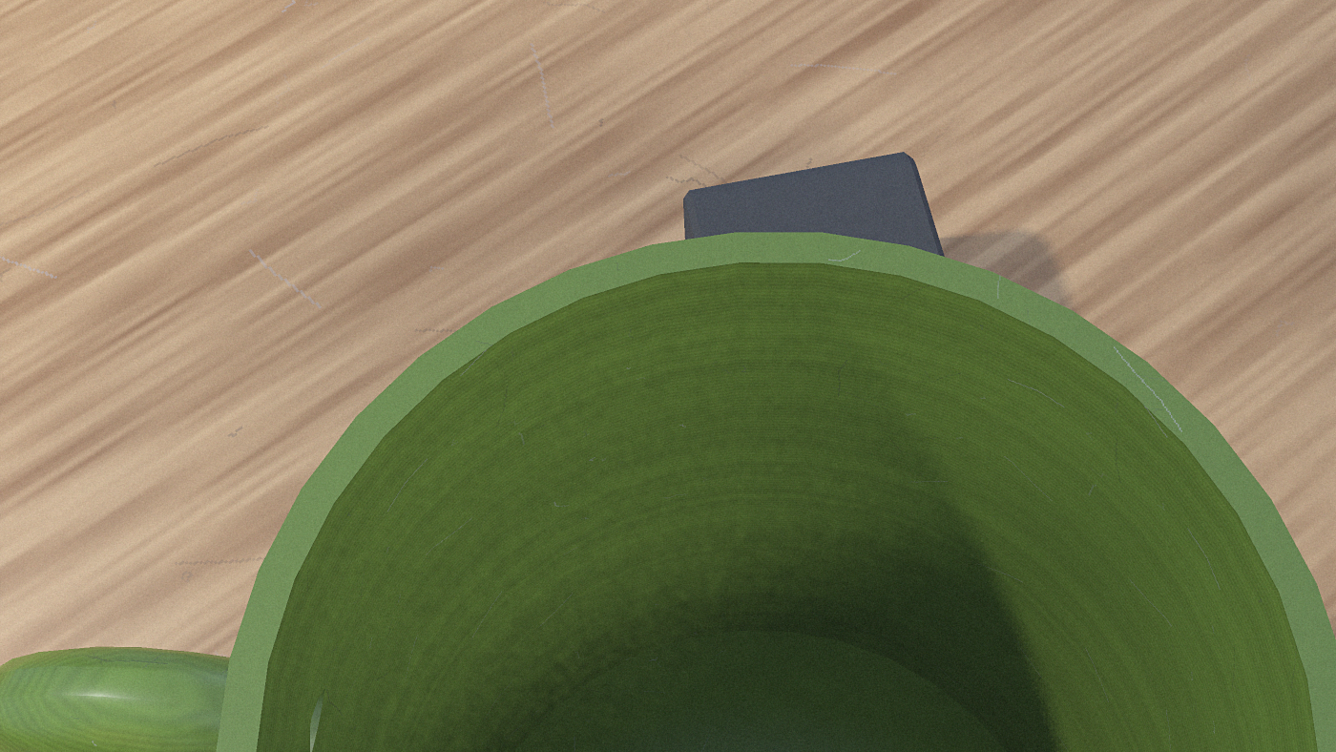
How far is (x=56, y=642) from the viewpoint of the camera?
0.779ft

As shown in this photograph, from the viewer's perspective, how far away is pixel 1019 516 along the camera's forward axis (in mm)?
171

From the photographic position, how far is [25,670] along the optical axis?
148mm

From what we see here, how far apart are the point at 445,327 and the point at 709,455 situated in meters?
0.088

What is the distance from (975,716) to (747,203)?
0.241ft

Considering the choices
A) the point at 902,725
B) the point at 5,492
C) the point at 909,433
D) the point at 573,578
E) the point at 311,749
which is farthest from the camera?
the point at 5,492

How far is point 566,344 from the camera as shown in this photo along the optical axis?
150 mm

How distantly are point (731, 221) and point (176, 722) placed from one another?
0.113 meters

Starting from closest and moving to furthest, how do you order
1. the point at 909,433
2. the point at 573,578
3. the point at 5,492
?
1. the point at 909,433
2. the point at 573,578
3. the point at 5,492

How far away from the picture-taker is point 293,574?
0.134m

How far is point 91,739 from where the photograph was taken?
0.144m

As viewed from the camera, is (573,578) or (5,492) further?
(5,492)

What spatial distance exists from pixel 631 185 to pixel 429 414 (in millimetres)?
129

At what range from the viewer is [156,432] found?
0.252m

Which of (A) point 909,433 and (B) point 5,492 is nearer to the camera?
(A) point 909,433

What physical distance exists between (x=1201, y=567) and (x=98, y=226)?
18.5cm

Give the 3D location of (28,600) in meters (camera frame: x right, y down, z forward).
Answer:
(-0.089, 0.031, 0.240)

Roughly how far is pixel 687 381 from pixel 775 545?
4.5 cm

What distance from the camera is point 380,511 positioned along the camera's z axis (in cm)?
14.6

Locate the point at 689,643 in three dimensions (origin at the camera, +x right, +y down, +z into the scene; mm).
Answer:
(3, 35, 230)

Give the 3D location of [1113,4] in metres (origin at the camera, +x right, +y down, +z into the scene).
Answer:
(0.072, -0.060, 0.281)

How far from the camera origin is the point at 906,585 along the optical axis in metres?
0.204
